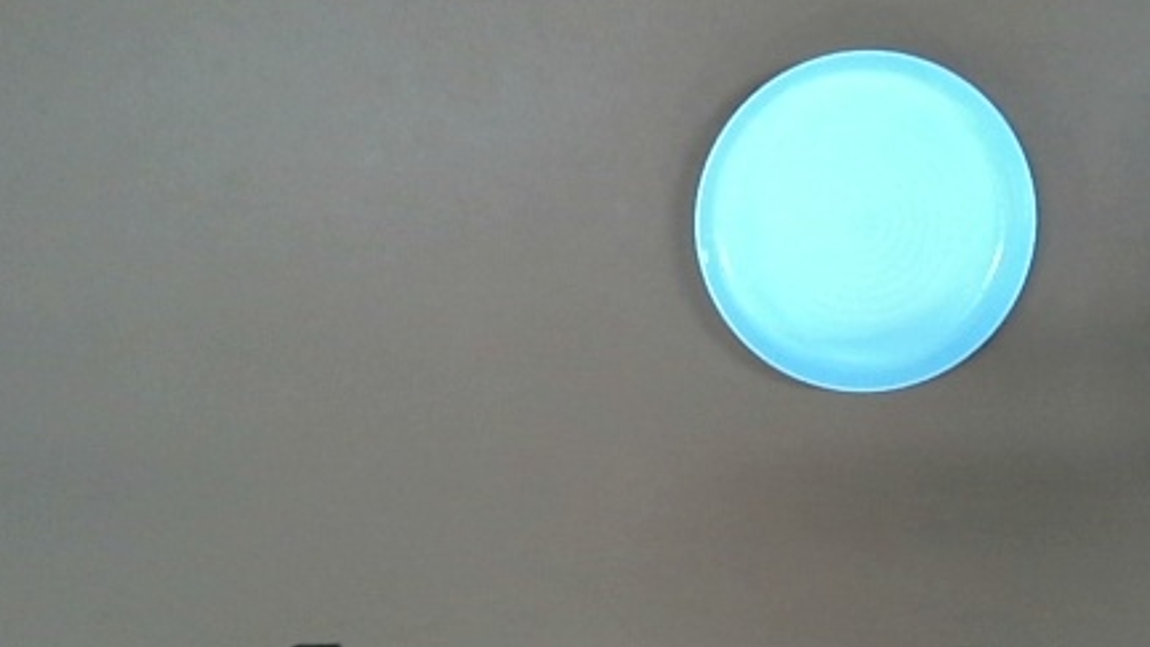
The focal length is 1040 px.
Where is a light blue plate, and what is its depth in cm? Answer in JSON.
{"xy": [869, 193], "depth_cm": 57.6}
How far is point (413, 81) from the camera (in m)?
0.578
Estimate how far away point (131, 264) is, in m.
0.593
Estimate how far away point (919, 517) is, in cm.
60.2
